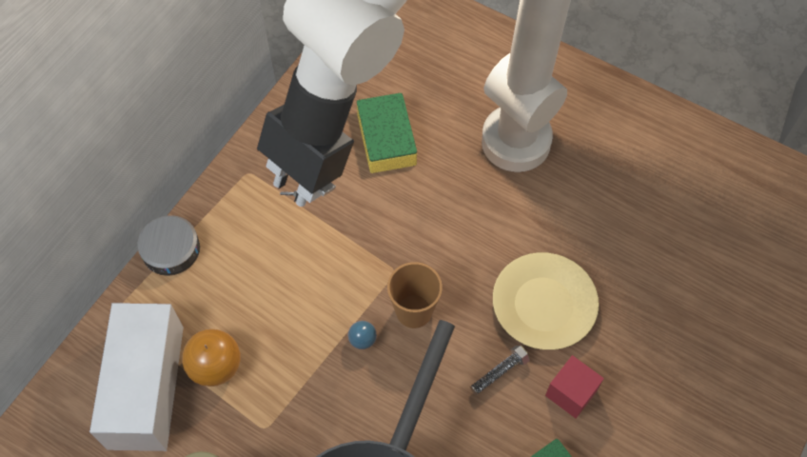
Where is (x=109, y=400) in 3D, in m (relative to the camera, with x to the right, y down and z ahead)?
(-0.374, 0.219, 1.247)

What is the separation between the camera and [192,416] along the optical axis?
1.323 meters

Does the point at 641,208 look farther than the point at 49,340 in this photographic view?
No

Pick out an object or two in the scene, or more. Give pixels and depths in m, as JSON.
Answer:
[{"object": "ball", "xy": [362, 334], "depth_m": 1.337}, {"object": "cup", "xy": [414, 293], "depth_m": 1.397}]

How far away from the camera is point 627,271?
1.424m

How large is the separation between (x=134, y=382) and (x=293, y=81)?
49.4cm

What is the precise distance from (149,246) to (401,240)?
36.3cm

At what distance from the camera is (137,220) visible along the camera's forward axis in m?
2.055

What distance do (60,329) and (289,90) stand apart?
3.917ft

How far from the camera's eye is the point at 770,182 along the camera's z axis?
58.82 inches

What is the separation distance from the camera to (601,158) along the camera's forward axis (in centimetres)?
151.4

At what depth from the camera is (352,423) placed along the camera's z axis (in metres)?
1.318

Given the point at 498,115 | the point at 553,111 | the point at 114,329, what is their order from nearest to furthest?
the point at 114,329, the point at 553,111, the point at 498,115

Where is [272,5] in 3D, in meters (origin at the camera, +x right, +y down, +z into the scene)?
(-0.383, -0.654, 2.869)

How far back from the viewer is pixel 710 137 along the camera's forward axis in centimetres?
153.2

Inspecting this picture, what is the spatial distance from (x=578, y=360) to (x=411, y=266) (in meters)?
0.256

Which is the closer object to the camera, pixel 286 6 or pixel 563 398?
pixel 286 6

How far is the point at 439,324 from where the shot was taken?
123.4 cm
